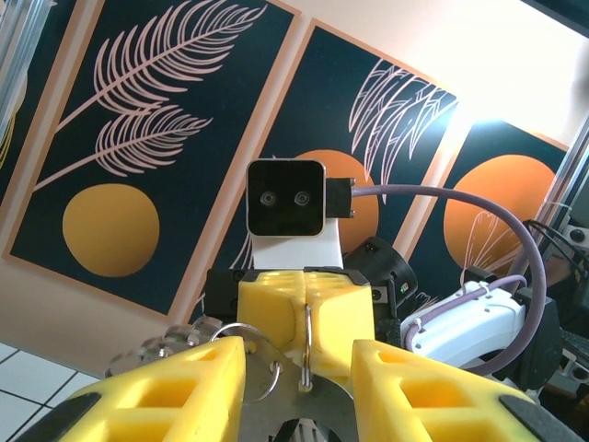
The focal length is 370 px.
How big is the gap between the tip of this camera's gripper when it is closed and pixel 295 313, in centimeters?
2.0

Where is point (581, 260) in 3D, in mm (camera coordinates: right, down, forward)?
(519, 67, 648)

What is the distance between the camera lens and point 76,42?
634mm

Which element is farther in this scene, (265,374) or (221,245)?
(221,245)

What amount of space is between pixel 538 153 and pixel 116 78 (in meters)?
0.82

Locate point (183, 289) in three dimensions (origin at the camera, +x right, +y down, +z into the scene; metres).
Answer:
(-0.211, 0.129, 0.703)

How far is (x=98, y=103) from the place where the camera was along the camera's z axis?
0.65 metres

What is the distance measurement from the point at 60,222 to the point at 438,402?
756 millimetres

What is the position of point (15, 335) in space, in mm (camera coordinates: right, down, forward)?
(-516, 209, 670)

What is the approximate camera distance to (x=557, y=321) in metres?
0.38

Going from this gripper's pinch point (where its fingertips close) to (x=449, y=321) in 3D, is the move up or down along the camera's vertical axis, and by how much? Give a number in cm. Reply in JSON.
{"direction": "down", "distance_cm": 6.1}

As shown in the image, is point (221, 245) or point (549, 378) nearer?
point (549, 378)

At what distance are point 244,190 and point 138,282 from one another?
0.883ft

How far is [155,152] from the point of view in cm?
66.8

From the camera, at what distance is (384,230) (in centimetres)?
71.8

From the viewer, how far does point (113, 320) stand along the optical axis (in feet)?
2.27

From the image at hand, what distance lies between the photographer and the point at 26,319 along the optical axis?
0.67 metres

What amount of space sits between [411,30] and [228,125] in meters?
0.39

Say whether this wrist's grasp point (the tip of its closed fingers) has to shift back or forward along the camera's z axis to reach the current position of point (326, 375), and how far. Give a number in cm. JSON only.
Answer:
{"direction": "forward", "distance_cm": 2.2}

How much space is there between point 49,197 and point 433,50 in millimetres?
768

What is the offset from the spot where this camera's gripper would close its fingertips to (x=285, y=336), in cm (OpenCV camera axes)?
(-0.4, 0.1, 2.0)

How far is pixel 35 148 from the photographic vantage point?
0.65m

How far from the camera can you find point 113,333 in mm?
690

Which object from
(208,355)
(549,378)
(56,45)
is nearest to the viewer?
(208,355)

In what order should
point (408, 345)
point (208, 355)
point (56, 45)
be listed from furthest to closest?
point (56, 45) → point (408, 345) → point (208, 355)

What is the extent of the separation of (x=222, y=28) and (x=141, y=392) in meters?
0.70

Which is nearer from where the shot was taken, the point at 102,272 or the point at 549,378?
the point at 549,378
